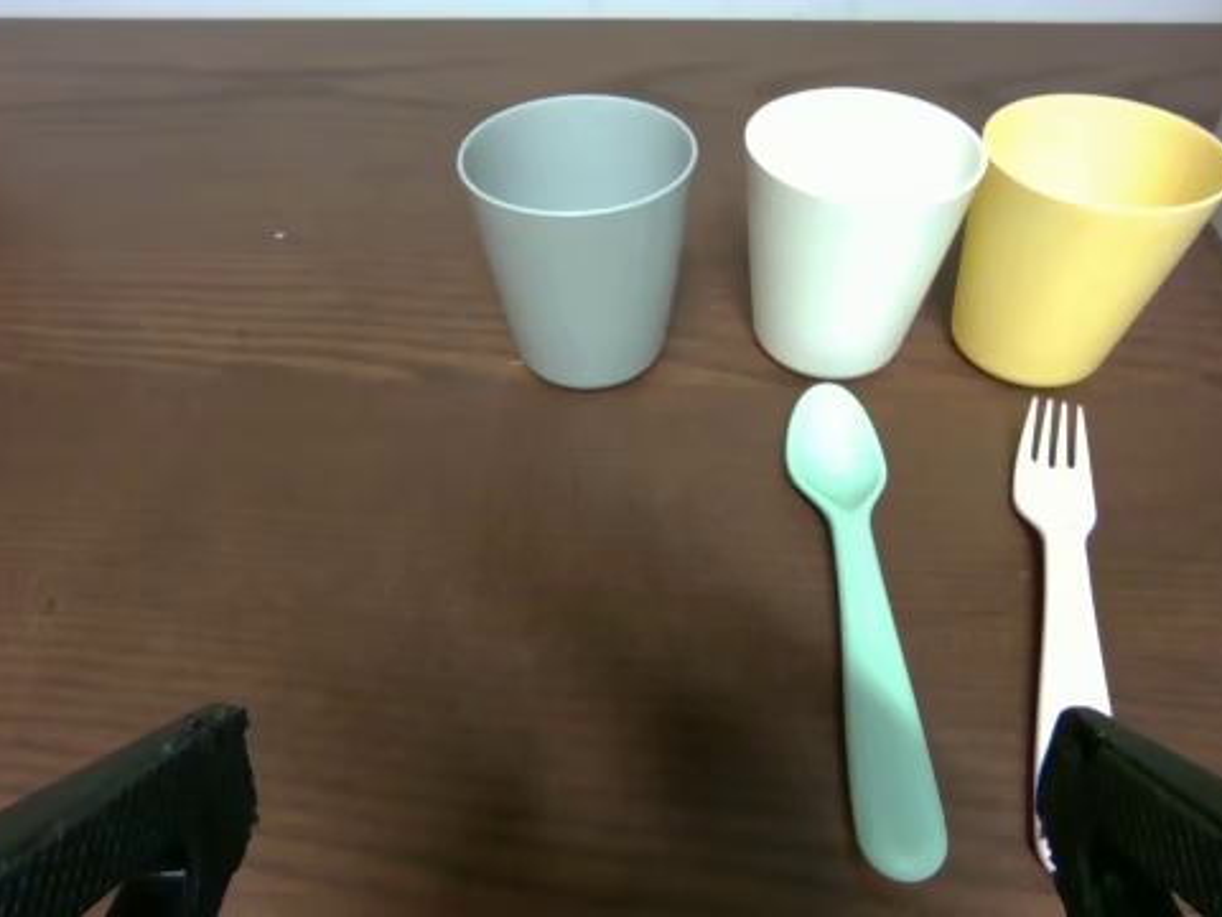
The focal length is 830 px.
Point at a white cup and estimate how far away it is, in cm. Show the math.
Location: (864, 154)
Endpoints: (865, 89), (872, 369)
Apparent size = √((872 - 865)² + (369 - 89)²) = 280 px
Physical size ≈ 9.9 cm
Depth = focal length · physical size / apparent size = 830 · 9.9 / 280 = 29.3 cm
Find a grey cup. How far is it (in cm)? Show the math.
Location: (574, 161)
Endpoints: (541, 374), (587, 95)
Apparent size = √((587 - 541)² + (374 - 95)²) = 283 px
Physical size ≈ 10.0 cm
Depth = focal length · physical size / apparent size = 830 · 10.0 / 283 = 29.3 cm
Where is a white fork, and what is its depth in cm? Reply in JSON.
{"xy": [1050, 480], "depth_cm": 27.7}
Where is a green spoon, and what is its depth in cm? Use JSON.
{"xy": [836, 454], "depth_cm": 28.0}
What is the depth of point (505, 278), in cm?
27.5
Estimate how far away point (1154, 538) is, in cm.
26.6
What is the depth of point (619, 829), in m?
0.208
